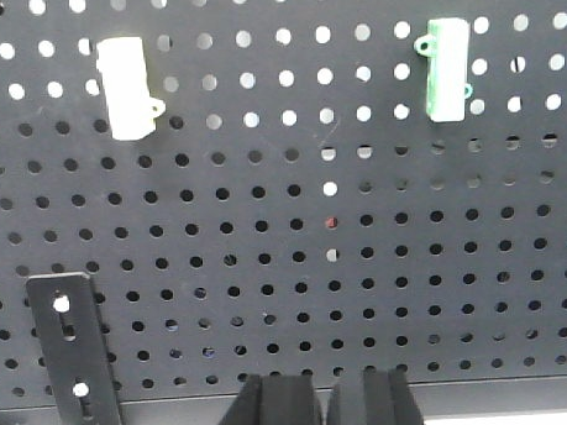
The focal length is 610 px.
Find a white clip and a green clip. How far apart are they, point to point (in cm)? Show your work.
White clip: at (129, 88), depth ≈ 24.0 cm
Green clip: at (449, 67), depth ≈ 23.9 cm
Difference in the image plane ≈ 12.6 cm
Depth difference = 24.0 − 23.9 = 0.1 cm
Distance = √(difference in the image plane² + depth difference²) = √(12.6² + 0.1²) = 12.6 cm
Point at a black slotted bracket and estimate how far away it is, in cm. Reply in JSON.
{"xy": [72, 350], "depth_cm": 29.5}
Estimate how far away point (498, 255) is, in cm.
28.5
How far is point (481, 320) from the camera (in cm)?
29.7
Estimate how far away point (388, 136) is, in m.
0.26
